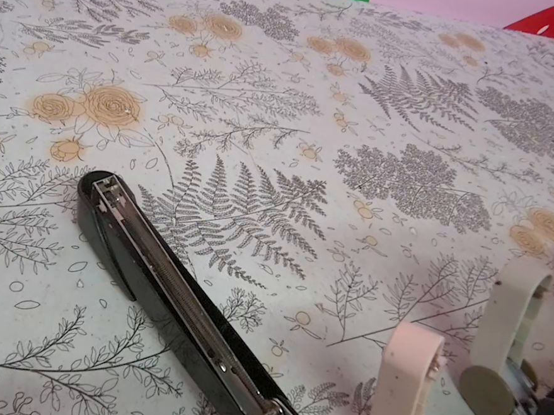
> If you measured from the camera, how much farther would point [409, 167] be than point [46, 376]? Reply in plain English.
The difference in camera distance, point [409, 167] minus point [46, 376], is 22 cm.
> If you measured from the camera, how much farther would point [123, 46] be than point [292, 387]? Reply in plain English.
The difference in camera distance, point [123, 46] minus point [292, 387], is 12 cm.
> If you measured from the camera, how much farther would point [528, 216] be than point [132, 376]? Reply in plain English.
The difference in camera distance, point [528, 216] minus point [132, 376], is 23 cm.
> What's the z-distance of point [104, 254] from the camera? Reply in plain English.
From where the picture was taken, point [104, 254] is about 22 cm away.
> I want to know how far point [409, 167] is from point [104, 254]. Reply in plain English.
Point [104, 254] lies at a distance from point [409, 167] of about 27 cm.
